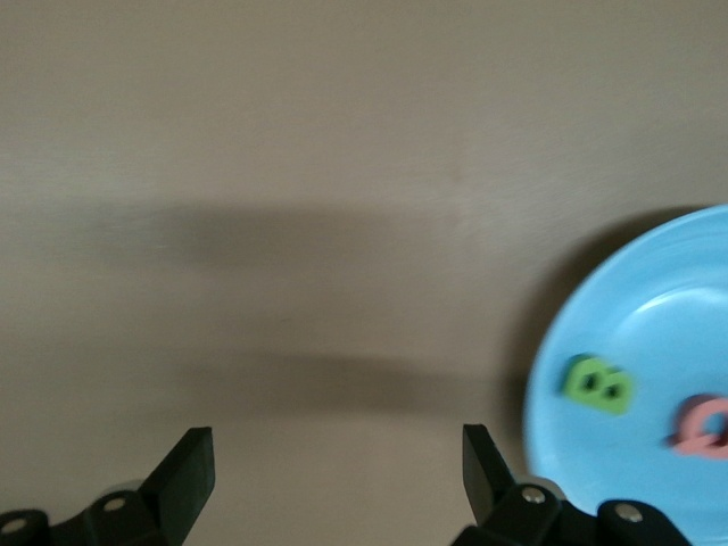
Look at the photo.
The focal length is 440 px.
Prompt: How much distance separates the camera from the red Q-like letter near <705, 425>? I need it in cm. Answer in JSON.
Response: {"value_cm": 22.1}

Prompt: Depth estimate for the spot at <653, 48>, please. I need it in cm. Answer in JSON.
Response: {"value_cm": 20.9}

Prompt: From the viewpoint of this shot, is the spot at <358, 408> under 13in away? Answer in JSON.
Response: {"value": true}

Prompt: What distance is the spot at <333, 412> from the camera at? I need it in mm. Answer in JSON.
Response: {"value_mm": 234}

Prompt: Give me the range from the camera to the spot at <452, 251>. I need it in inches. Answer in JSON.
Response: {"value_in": 8.8}

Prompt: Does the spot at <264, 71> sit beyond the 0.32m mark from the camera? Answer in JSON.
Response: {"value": false}

